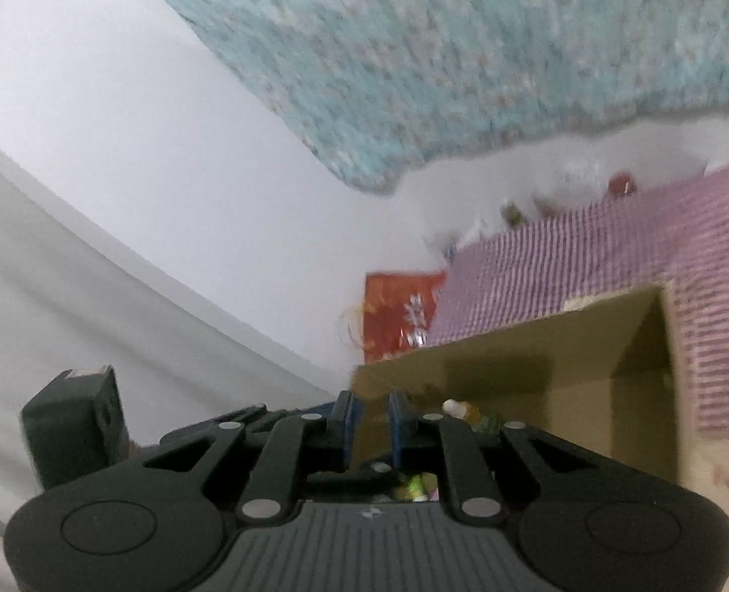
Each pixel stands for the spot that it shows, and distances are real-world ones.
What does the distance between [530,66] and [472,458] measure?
78.8 cm

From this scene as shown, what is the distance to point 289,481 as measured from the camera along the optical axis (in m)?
0.062

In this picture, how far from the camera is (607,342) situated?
224mm

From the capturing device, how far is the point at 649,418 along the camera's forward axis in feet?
0.701

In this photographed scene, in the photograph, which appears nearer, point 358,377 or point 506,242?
point 358,377

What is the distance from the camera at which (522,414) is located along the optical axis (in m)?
0.314

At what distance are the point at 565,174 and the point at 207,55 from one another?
101.4 centimetres

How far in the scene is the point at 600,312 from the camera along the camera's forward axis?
0.664ft

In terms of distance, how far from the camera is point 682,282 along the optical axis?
239mm

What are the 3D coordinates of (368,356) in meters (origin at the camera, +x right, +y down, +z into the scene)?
(0.008, 0.135, 0.814)

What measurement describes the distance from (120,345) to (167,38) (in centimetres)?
89.1

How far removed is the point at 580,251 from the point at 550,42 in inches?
19.18

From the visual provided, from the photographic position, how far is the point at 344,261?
39.35 inches

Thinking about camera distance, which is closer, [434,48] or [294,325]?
[434,48]

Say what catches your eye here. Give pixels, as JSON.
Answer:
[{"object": "white-capped bottle", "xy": [463, 410]}]

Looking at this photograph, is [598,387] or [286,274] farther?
[286,274]

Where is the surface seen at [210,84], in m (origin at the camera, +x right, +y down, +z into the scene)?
(-0.415, -0.569, 0.819)

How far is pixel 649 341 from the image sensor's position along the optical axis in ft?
0.675
